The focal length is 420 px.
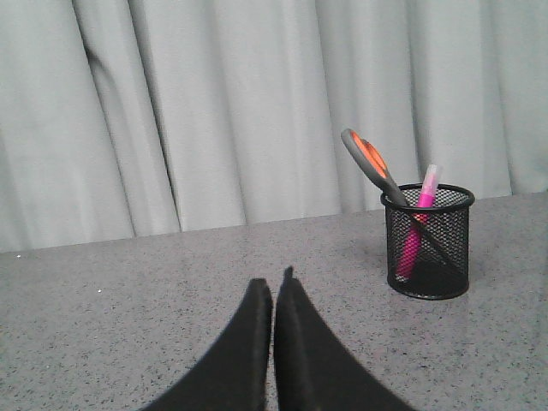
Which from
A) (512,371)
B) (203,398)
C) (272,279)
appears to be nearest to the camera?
(203,398)

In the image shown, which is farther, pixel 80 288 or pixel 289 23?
pixel 289 23

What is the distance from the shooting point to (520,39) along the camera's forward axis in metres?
0.668

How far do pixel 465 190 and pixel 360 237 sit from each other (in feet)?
0.587

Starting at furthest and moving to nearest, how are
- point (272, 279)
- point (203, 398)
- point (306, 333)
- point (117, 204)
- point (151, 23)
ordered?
point (117, 204)
point (151, 23)
point (272, 279)
point (306, 333)
point (203, 398)

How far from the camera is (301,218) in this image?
2.220 feet

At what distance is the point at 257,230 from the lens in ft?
2.113

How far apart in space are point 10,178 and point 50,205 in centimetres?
6.6

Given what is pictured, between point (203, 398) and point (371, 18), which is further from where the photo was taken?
point (371, 18)

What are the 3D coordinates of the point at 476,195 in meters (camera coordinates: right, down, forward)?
(0.328, 0.012, 0.690)

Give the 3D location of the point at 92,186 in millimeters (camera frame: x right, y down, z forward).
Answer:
(-269, -3, 629)

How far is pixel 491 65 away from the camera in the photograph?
64.0 cm

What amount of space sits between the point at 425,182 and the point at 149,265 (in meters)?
0.361

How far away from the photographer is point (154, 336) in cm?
40.3

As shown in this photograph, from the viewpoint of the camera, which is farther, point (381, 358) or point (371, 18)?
point (371, 18)

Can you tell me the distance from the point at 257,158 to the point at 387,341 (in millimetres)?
384

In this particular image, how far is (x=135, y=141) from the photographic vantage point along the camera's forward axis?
620 mm

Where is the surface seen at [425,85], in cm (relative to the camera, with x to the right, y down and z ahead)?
(23.6, -16.1, 66.2)

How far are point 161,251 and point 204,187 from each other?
0.381 ft

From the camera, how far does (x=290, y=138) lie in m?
0.651

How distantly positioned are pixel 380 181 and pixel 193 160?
315 mm

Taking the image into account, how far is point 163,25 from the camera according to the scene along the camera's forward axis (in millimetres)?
577

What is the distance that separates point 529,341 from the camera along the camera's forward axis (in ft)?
1.135
